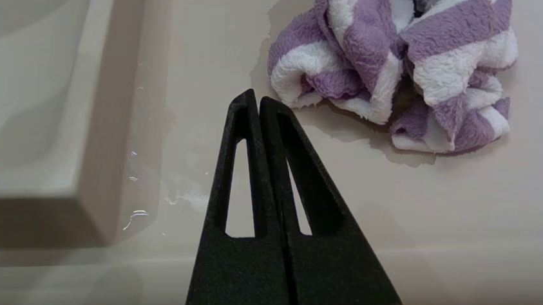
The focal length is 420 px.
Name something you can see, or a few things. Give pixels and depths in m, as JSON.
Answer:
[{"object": "table", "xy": [526, 200], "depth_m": 0.241}, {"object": "towel", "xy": [394, 40], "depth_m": 0.237}]

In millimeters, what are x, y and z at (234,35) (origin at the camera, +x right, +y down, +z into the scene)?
(-28, -87, 302)

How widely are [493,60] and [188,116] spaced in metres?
0.187

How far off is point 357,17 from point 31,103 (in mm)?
238

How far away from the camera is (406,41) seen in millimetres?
228

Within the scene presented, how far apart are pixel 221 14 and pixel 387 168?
6.66 inches

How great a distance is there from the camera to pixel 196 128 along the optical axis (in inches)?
10.21

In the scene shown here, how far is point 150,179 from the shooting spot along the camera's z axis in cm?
23.9

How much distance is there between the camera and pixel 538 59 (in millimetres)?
298

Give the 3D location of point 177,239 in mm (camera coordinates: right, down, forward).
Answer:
(-51, 47, 222)

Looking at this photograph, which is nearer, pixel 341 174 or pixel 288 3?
pixel 341 174

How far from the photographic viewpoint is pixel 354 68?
24.5 centimetres

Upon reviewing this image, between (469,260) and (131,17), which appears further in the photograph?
(131,17)

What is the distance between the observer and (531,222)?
0.768 ft

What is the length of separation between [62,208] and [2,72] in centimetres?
20.9

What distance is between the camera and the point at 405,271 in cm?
21.7

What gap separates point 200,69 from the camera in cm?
28.4
